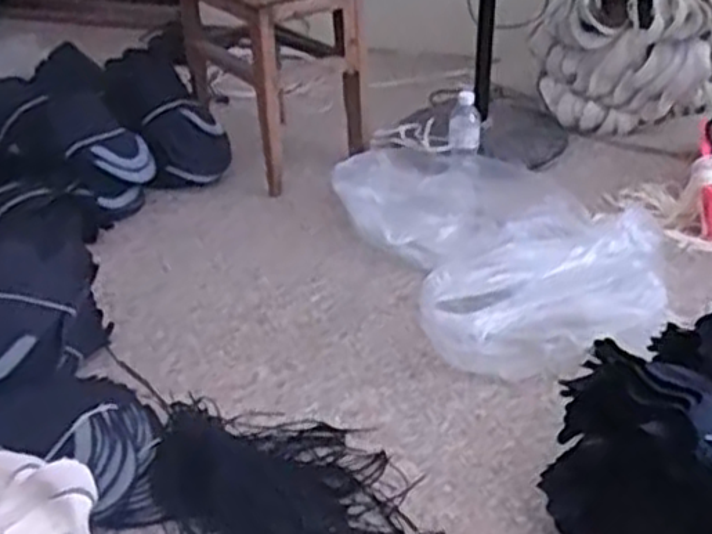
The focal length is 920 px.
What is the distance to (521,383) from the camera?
4.683ft

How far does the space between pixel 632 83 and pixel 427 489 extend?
1195mm

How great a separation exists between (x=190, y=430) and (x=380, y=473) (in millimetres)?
272

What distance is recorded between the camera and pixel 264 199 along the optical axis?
6.140ft

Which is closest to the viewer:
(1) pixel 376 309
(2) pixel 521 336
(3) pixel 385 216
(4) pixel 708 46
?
(2) pixel 521 336

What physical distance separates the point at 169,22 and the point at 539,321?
156.3cm

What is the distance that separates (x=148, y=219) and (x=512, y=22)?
1035 mm

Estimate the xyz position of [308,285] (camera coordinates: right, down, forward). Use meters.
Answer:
(-0.083, 0.033, 1.640)

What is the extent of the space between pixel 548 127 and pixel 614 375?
3.686ft

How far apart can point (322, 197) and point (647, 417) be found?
0.926 meters

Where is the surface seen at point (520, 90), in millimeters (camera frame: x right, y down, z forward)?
(421, -451, 2369)

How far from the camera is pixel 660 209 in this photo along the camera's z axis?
183.2 centimetres

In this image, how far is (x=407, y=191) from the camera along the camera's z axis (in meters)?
1.864

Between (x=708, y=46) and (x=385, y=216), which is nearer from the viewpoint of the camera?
(x=385, y=216)

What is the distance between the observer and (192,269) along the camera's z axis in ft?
5.542

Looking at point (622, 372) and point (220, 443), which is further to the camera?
point (220, 443)

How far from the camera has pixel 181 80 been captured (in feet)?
6.980

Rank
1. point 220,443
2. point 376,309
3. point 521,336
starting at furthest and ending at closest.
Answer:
point 376,309, point 521,336, point 220,443

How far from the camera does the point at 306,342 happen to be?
152.1 cm

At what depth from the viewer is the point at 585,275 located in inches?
59.30

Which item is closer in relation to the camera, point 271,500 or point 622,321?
point 271,500

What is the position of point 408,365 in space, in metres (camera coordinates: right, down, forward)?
(0.083, 0.157, 1.470)

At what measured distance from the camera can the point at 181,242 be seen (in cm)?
176.3
